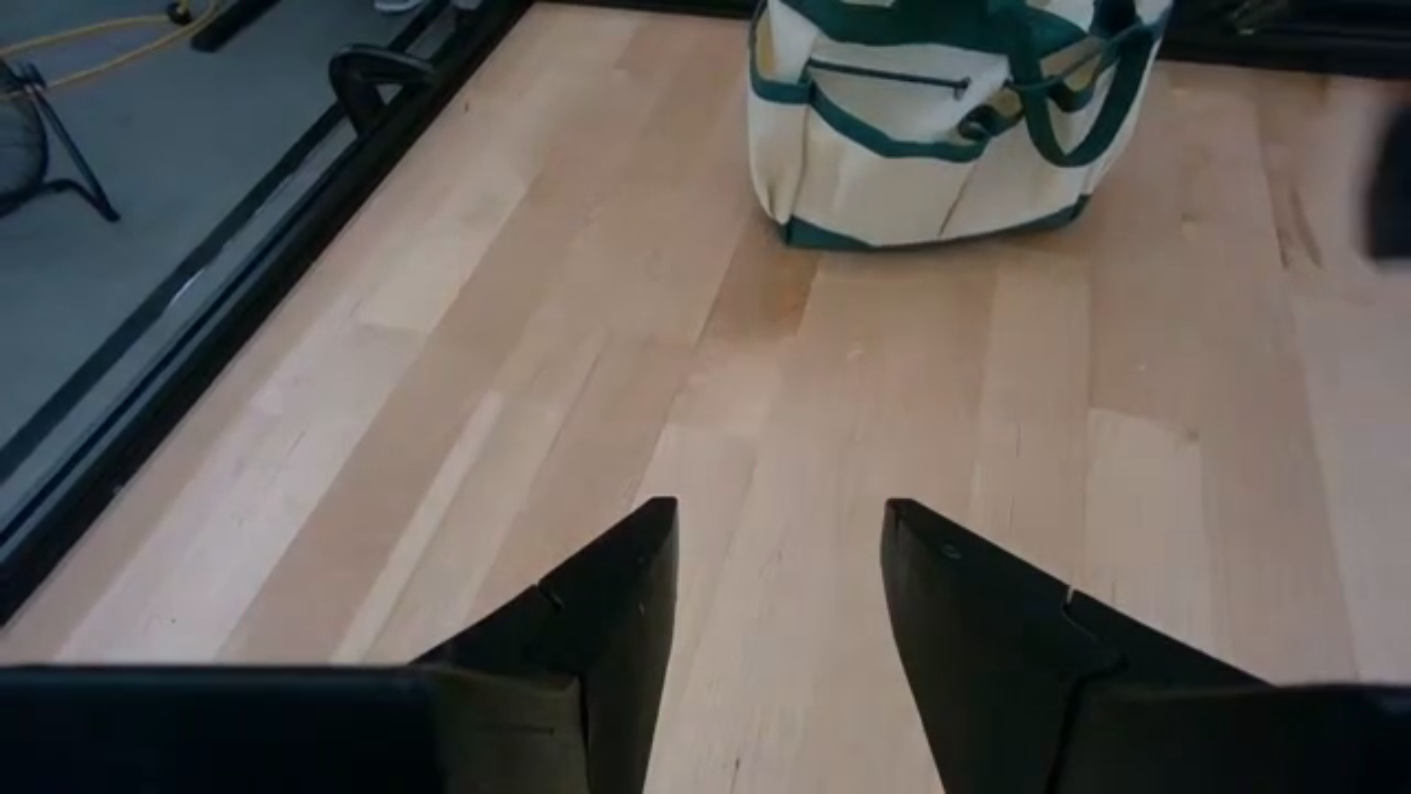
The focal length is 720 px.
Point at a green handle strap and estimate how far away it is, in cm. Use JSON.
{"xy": [1134, 43], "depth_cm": 29.8}
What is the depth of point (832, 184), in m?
0.356
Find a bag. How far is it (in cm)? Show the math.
Position in the image: (942, 109)
Edge pixels: (750, 124), (1134, 124)
Size in pixels = 1134 - 750 = 384 px
True size: about 17.9 cm
Distance = focal length * true size / size in pixels = 720 * 17.9 / 384 = 33.6 cm
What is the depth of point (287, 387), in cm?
36.6
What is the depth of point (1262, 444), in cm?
31.3
